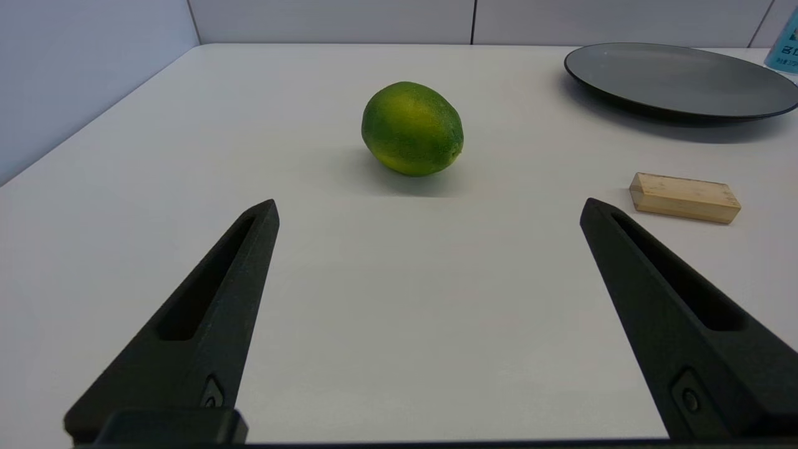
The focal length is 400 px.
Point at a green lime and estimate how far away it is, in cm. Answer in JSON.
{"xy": [411, 128], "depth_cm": 28.3}
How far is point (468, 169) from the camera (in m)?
0.332
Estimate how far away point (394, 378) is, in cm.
19.2
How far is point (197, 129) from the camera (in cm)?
38.9
